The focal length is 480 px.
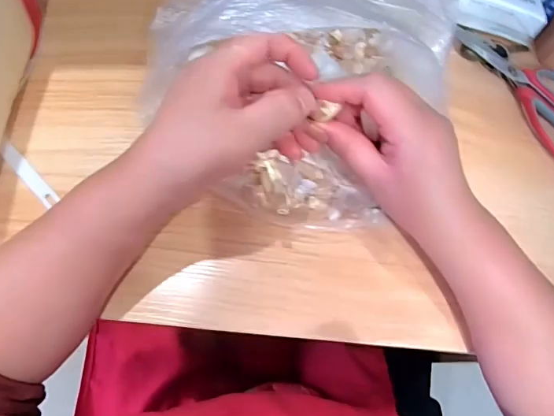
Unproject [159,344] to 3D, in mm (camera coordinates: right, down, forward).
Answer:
(-140, 160, 545)

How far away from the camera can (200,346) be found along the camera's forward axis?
1.820 feet

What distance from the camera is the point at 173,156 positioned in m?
0.251

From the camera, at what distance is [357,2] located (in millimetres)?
274

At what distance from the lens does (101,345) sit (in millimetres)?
539

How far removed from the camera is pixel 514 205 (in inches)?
14.73

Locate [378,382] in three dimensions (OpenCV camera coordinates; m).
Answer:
(0.128, 0.208, 0.554)

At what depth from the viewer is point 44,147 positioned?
34.4 centimetres

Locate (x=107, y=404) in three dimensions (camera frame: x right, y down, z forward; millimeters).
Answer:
(-199, 227, 509)

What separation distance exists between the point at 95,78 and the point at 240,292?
210 mm

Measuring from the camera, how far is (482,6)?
38.3 cm

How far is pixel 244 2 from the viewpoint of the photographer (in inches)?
10.11

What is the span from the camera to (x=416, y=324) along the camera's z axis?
333 mm
